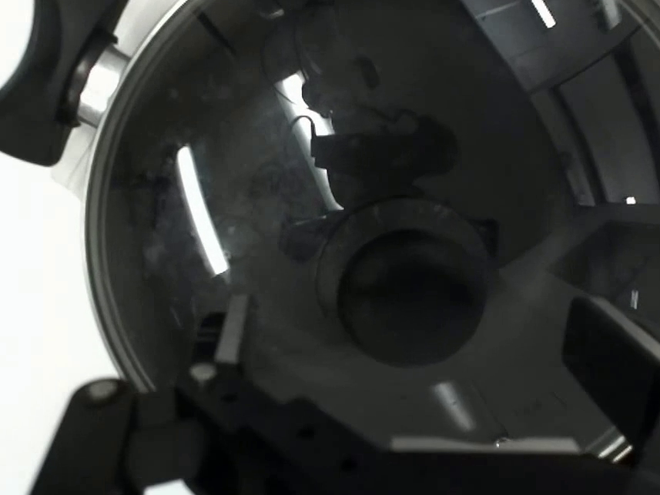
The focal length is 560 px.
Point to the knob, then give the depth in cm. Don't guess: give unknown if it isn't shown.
(413, 296), 17.2 centimetres

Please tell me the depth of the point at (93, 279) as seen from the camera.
23.0 centimetres

